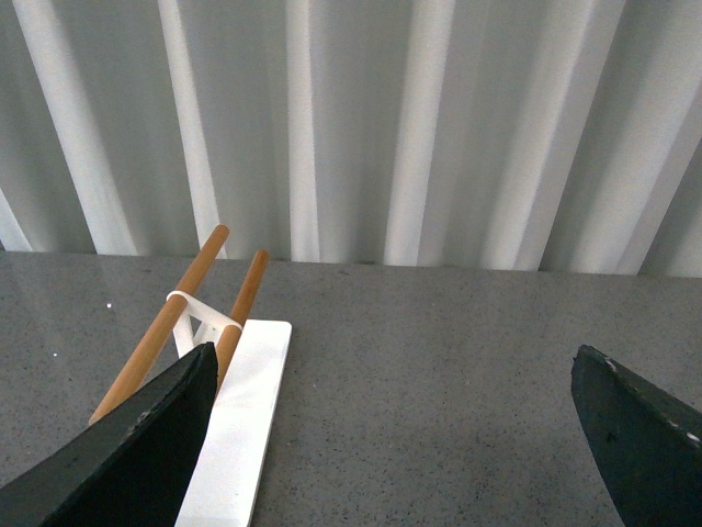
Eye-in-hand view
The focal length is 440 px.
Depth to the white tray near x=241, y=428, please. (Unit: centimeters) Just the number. 40.1
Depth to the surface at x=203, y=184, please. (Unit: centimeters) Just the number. 59.5
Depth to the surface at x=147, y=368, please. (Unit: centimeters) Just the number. 28.5
